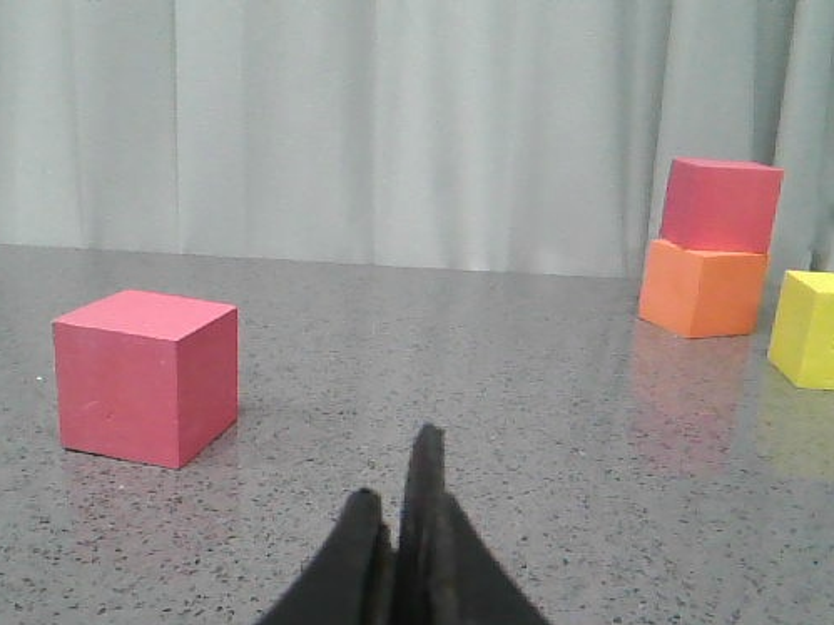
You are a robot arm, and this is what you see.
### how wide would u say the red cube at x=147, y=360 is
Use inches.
About 3 inches

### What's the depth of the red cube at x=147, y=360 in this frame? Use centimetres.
About 35 centimetres

